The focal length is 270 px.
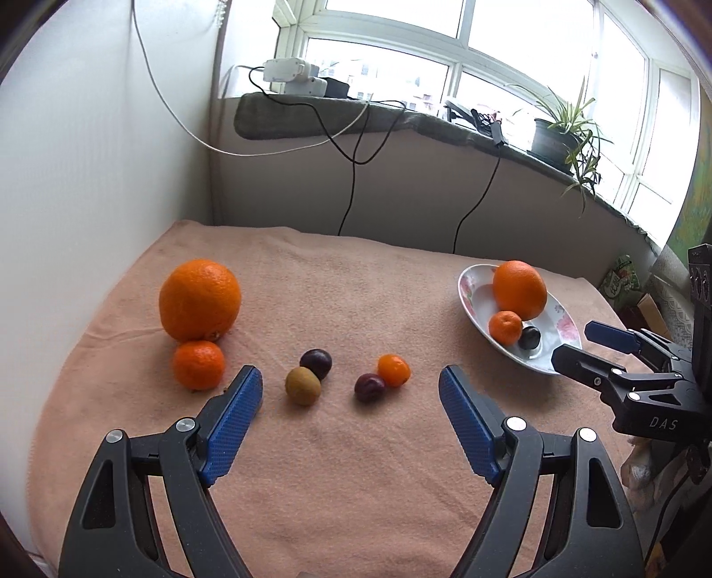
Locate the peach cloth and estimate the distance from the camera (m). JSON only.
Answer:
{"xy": [356, 467], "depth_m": 0.154}

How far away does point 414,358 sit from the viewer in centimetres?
23.7

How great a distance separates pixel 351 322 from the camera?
258mm

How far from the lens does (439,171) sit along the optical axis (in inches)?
17.64

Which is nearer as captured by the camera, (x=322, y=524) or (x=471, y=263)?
(x=322, y=524)

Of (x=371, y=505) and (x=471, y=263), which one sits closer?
(x=371, y=505)

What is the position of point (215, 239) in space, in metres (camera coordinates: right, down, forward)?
(-0.181, -0.076, 0.330)

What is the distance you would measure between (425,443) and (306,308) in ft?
0.535

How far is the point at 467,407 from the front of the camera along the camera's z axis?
0.082 m

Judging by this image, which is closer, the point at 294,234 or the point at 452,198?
the point at 294,234

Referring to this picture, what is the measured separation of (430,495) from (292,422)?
0.356 ft

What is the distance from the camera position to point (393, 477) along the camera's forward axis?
150 mm

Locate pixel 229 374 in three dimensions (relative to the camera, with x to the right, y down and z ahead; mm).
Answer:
(-94, 61, 193)

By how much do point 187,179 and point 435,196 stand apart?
1.447ft

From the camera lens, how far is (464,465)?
158 millimetres

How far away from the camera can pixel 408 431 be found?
0.587ft

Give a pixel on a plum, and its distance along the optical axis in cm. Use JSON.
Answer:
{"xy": [370, 387], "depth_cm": 19.0}

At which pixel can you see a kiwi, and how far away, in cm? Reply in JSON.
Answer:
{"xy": [303, 386], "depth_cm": 17.8}

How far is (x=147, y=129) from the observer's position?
21.0cm

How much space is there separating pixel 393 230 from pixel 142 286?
43.6 centimetres
